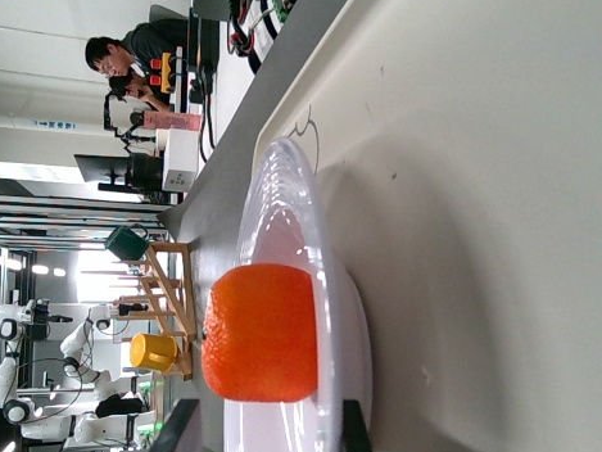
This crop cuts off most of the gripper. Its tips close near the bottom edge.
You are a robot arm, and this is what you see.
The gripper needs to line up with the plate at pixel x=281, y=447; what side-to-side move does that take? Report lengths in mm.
Estimate: 9 mm right.
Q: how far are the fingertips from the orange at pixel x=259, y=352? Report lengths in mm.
My estimate: 47 mm.
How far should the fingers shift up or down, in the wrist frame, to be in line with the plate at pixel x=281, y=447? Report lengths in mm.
You need 56 mm down.
